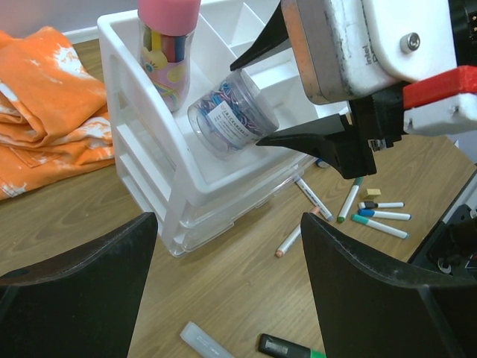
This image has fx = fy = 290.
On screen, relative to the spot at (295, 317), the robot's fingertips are higher.
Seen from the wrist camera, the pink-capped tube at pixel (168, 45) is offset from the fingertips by 0.047 meters left.
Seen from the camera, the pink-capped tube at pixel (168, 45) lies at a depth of 0.217 meters.
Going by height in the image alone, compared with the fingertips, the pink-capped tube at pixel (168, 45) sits higher.
